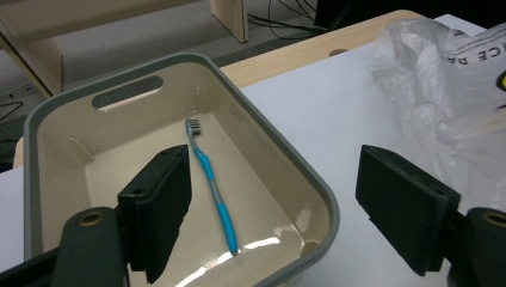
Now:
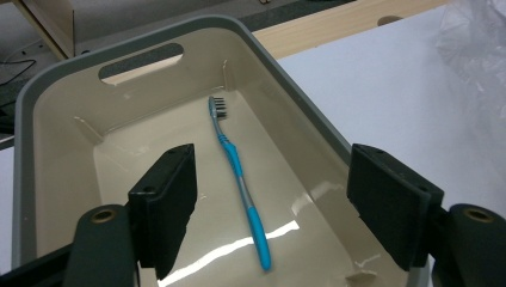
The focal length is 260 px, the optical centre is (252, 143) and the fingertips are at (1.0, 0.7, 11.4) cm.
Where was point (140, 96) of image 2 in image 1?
[127, 120]
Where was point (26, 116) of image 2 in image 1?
[32, 138]
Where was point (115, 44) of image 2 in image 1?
[104, 78]
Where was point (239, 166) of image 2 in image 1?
[211, 172]
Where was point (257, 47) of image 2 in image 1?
[221, 75]
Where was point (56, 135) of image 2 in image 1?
[55, 154]
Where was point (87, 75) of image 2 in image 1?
[82, 103]
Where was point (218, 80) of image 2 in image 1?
[194, 105]
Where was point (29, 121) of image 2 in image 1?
[34, 142]
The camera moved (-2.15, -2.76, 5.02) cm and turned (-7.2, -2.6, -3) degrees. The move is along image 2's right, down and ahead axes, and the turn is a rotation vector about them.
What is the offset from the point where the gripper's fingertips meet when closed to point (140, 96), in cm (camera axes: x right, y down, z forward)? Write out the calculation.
Match in image 1: (127, 120)
Lens distortion: small
Corrected for the turn = (127, 120) rotated by (7.2, 2.6, 3) degrees = (141, 81)
Disparity in y = 81 - 96 = -15 px
Pixels from centre = 81 - 143 = -62 px
Depth = (focal length × move down - pixels from centre × move ahead) / disparity = (260 × (-2.76) - (-62) × 5.02) / (-15) = (-717.6 - (-311.24)) / (-15) = -406.36 / (-15) = 27.1 cm
Right of the camera ≈ -11.8 cm
Down from the camera ≈ -5.0 cm
From the fingertips = (right, down, depth) - fingertips = (-11.8, -5.0, 27.1) - (1.0, 0.7, 11.4) = (-12.8, -5.7, 15.7) cm
If I closed now, would that point be between the fingertips? no
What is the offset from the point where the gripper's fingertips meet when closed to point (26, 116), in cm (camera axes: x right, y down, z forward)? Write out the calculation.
Match in image 1: (32, 138)
Lens distortion: small
Corrected for the turn = (32, 138) rotated by (7.2, 2.6, 3) degrees = (50, 95)
Disparity in x = 50 - 26 = 24 px
Pixels from centre = 50 - 252 = -202 px
Depth = (focal length × move right - pixels from centre × move ahead) / disparity = (260 × (-2.15) - (-202) × 5.02) / 24 = (-559 - (-1014.04)) / 24 = 455.04 / 24 = 19.0 cm
Right of the camera ≈ -16.7 cm
Down from the camera ≈ -2.0 cm
From the fingertips = (right, down, depth) - fingertips = (-16.7, -2.0, 19.0) - (1.0, 0.7, 11.4) = (-17.7, -2.7, 7.6) cm
If I closed now, would that point be between the fingertips? no
